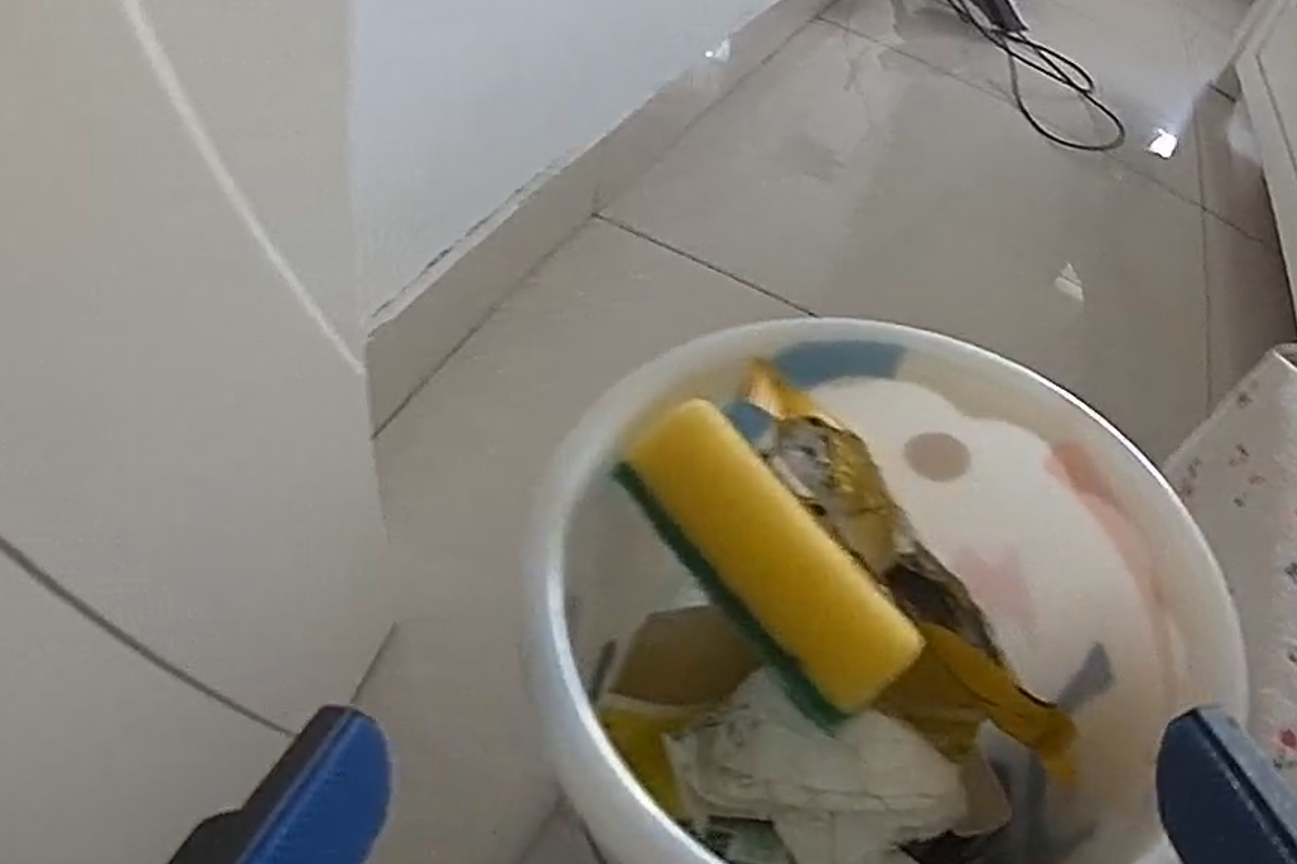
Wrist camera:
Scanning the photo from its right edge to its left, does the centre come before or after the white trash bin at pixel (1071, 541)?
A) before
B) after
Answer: B
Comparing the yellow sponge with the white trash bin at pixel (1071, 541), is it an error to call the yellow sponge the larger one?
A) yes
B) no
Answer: A
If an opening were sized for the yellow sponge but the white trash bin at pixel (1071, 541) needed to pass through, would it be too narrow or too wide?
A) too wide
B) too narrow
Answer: B
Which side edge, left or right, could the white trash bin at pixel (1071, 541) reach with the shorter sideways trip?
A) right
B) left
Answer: A
